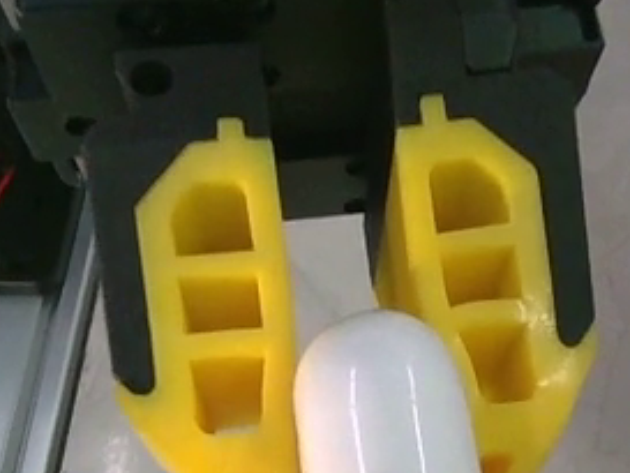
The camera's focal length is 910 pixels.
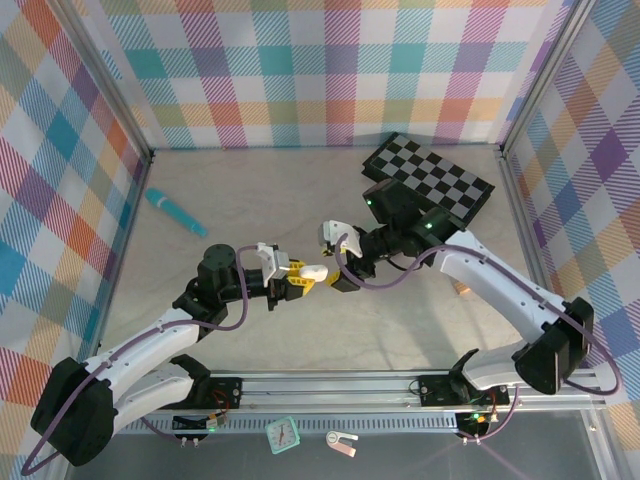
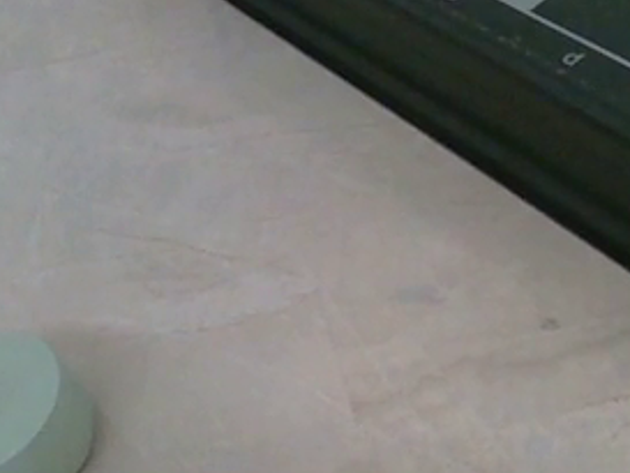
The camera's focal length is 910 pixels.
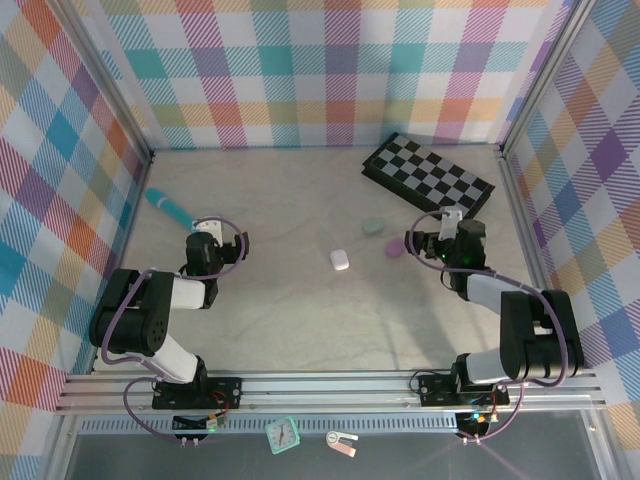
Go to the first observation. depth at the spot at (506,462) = 0.122 m
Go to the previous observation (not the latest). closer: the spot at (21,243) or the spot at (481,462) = the spot at (481,462)
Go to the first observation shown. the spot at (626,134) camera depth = 0.445 m
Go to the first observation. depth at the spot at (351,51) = 0.148 m
